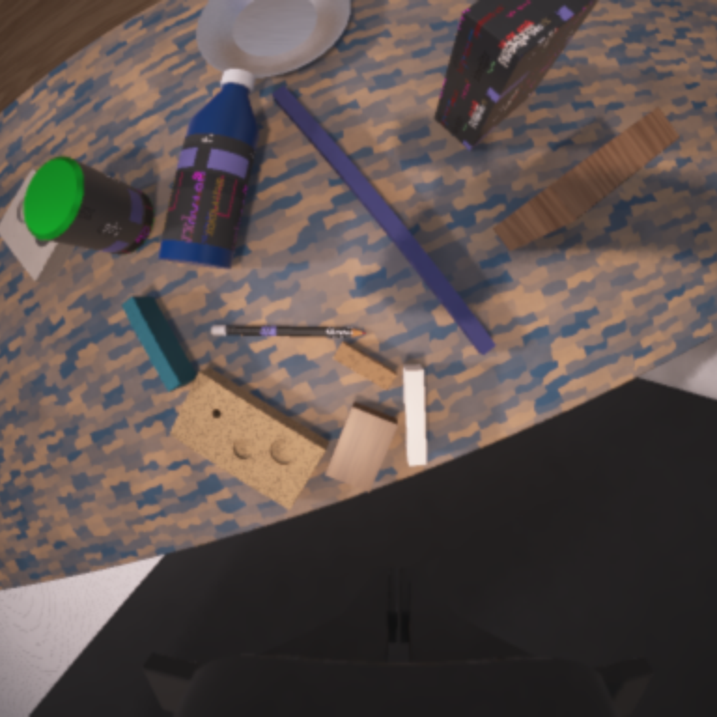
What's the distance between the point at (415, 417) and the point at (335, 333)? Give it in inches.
3.9

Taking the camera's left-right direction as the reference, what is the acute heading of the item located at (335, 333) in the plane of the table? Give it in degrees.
1

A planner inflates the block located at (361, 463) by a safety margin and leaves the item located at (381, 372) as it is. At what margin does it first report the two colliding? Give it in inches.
0.9

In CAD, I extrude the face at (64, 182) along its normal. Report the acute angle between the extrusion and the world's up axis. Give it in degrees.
0

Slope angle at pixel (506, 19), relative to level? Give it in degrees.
0

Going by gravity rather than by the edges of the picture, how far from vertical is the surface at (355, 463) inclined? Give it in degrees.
90

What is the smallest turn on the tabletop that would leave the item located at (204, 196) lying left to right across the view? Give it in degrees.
80

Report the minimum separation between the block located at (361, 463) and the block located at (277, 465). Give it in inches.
0.3

